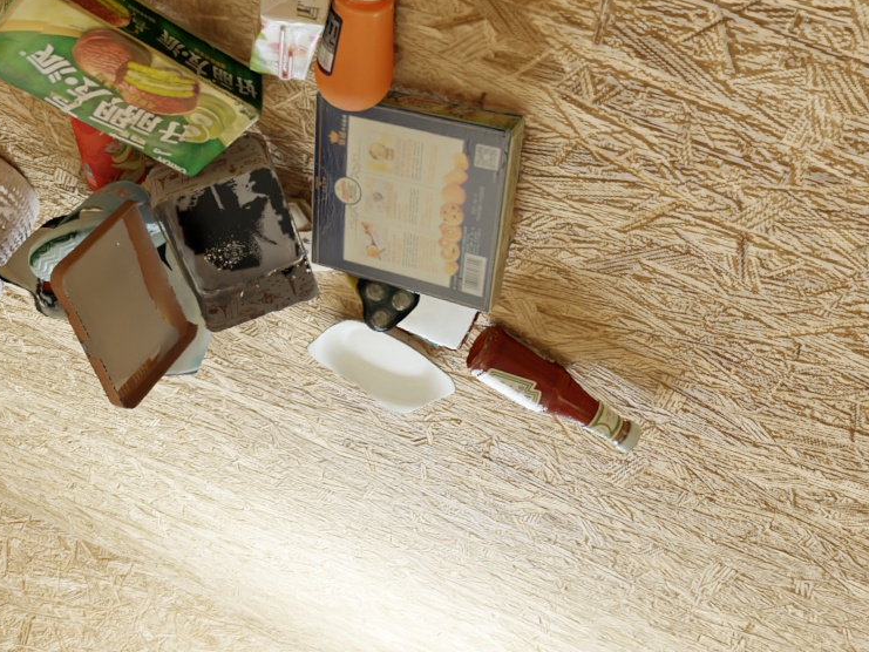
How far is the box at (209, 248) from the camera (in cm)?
108.3
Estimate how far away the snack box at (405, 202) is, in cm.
96.6
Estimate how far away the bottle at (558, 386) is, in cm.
118.2
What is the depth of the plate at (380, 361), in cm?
132.1
